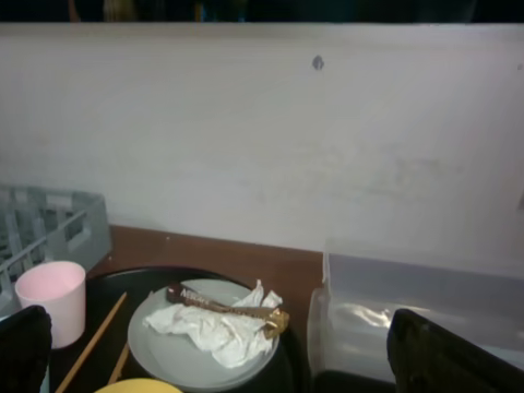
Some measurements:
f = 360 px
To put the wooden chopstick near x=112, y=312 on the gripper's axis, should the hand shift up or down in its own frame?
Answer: Down.
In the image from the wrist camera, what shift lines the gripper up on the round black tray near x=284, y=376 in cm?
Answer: 7.5 centimeters right / 28.3 centimeters down.
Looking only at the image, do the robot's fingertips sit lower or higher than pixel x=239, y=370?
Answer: Higher.
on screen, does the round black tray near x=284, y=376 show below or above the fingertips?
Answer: Below.
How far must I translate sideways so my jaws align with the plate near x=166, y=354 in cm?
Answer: 6.3 centimeters left.
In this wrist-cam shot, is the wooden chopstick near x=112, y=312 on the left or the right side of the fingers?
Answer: Left.
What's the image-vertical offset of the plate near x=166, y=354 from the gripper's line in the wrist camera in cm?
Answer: 28.0 centimeters down.
